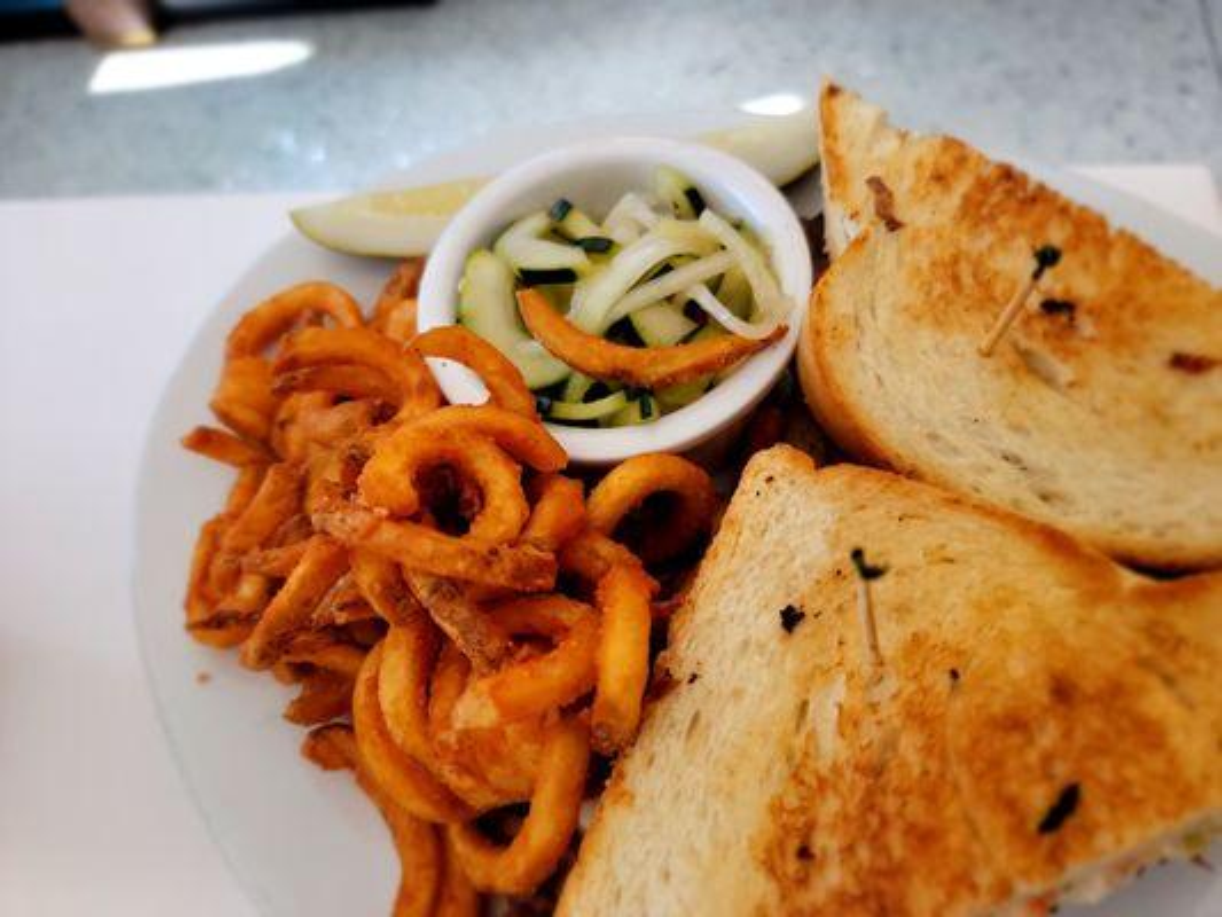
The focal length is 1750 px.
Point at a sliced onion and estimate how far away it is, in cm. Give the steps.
Position in the image: (620, 280)
Edge pixels: (572, 322), (675, 239)
Apparent span = sqrt((675 - 572)^2 + (322 - 239)^2) = 132 px
Actual span ≈ 3.0 cm
Depth = focal length * actual span / apparent span = 1750 * 3.0 / 132 = 39.8 cm
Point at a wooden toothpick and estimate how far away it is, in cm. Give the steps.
Position in the image: (867, 604)
Edge pixels: (860, 549), (874, 665)
Apparent span = sqrt((874 - 860)^2 + (665 - 549)^2) = 117 px
Actual span ≈ 2.3 cm
Depth = focal length * actual span / apparent span = 1750 * 2.3 / 117 = 34.4 cm
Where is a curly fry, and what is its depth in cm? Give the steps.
Position in the image: (633, 356)
Edge pixels: (530, 331), (782, 335)
Apparent span = sqrt((782 - 530)^2 + (335 - 331)^2) = 252 px
Actual span ≈ 5.5 cm
Depth = focal length * actual span / apparent span = 1750 * 5.5 / 252 = 38.2 cm
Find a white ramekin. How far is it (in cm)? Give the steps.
Position in the image: (597, 193)
Edge pixels: (445, 230), (799, 312)
Apparent span = sqrt((799 - 445)^2 + (312 - 230)^2) = 363 px
Actual span ≈ 8.7 cm
Depth = focal length * actual span / apparent span = 1750 * 8.7 / 363 = 41.9 cm
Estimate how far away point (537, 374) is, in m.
0.401
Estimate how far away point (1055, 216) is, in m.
0.385
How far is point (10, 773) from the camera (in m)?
0.426
